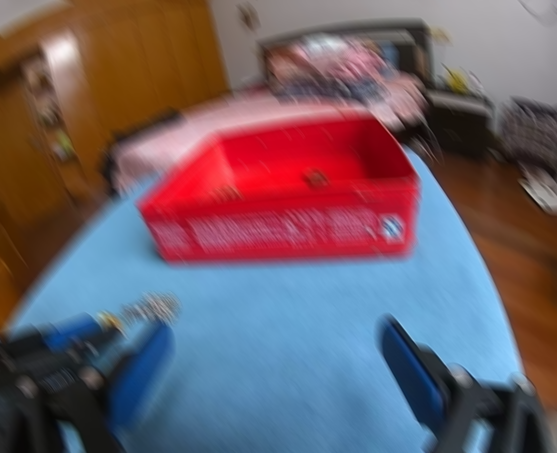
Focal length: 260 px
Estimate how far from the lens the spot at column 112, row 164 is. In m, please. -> 1.583 meters
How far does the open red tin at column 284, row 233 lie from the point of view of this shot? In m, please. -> 0.206 meters
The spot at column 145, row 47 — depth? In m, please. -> 2.387 meters
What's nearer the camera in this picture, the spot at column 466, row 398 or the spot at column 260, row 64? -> the spot at column 466, row 398
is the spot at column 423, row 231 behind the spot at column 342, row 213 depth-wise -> yes
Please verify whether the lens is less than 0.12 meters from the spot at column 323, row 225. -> no
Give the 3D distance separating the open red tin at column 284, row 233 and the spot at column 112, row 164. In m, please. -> 1.877 meters
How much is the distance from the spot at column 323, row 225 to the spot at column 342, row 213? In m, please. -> 0.018 meters
